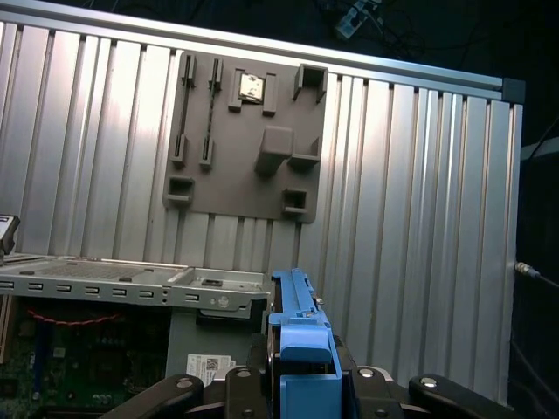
Prompt: How much is the distance from the grey fixture plate @ 249,140 to the blue rail @ 296,327?
[A] 81 centimeters
[B] 38 centimeters
[C] 56 centimeters
Response: B

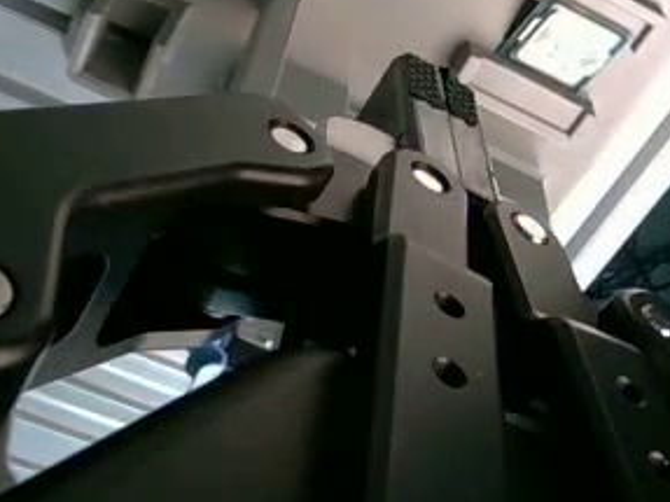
Prompt: How much is the distance from the spot at pixel 559,187 to the spot at pixel 484,286?
[A] 31 centimeters
[B] 58 centimeters
Response: A

